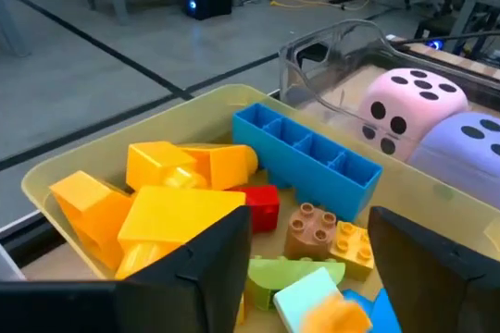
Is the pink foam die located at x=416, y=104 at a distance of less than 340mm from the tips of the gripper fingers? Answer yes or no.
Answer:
yes
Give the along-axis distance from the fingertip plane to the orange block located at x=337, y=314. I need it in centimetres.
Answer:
Looks like 2.2cm.
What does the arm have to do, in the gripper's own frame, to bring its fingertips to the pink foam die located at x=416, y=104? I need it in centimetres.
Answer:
It's 10.0cm right, 2.0cm up and 16.1cm forward in the gripper's frame.
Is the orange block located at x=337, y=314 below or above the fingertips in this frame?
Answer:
The orange block located at x=337, y=314 appears below the fingertips in the frame.
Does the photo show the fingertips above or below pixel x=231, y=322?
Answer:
The fingertips appear above pixel x=231, y=322 in the photo.
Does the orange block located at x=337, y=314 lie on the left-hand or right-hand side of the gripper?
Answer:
Pretty sure it's right.
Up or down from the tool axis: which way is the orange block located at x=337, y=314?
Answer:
For pointing at the orange block located at x=337, y=314, the required vertical shift in the end effector's frame is down.
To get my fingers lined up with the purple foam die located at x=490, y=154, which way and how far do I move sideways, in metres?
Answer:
0.131m right.
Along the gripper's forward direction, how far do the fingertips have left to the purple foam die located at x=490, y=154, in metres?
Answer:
0.101m.
